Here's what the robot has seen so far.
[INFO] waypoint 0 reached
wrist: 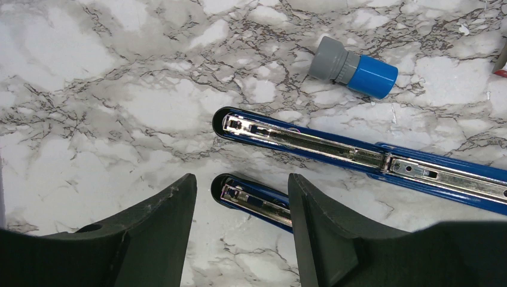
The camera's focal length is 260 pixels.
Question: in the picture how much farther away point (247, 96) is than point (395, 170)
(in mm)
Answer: 40

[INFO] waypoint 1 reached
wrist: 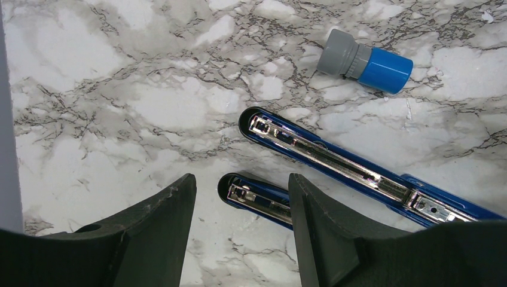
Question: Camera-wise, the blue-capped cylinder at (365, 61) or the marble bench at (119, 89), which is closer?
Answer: blue-capped cylinder

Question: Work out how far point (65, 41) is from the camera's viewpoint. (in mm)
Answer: 267

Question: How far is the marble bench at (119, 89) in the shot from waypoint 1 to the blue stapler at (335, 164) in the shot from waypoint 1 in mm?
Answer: 218

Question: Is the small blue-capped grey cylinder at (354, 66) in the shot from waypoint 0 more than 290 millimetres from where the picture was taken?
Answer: No

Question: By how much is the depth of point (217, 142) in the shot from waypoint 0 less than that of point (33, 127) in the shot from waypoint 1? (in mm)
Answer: 37

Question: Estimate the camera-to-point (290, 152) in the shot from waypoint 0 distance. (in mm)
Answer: 216

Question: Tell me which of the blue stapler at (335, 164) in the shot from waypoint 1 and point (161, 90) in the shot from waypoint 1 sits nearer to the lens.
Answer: blue stapler at (335, 164) in the shot from waypoint 1

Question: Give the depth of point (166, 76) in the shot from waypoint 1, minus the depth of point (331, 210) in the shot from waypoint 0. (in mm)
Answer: 156

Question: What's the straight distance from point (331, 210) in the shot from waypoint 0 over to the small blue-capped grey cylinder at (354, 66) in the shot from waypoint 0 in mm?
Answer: 143

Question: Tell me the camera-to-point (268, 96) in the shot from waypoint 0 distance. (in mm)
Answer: 235

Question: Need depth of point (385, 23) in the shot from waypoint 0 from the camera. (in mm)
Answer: 218

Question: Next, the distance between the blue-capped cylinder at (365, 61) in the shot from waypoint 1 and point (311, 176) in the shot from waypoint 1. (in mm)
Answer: 101

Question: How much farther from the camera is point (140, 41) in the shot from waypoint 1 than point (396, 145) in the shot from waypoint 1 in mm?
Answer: 39

